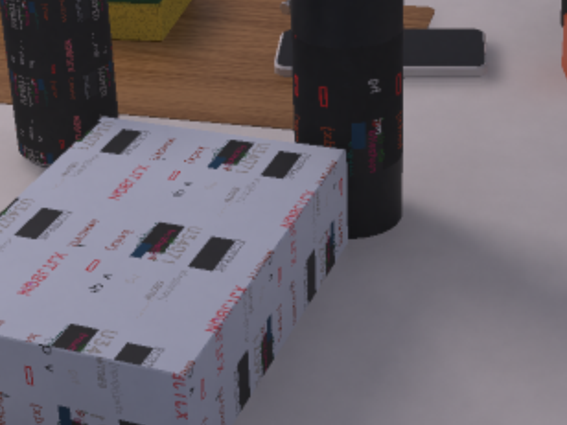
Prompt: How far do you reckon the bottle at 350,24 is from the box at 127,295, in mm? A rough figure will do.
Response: approx. 193 millimeters

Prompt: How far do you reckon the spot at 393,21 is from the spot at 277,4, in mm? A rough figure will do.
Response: approx. 373 millimeters

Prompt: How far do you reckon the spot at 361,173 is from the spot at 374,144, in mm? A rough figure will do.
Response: approx. 18 millimeters

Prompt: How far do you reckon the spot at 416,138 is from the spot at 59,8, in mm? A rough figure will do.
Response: approx. 240 millimeters

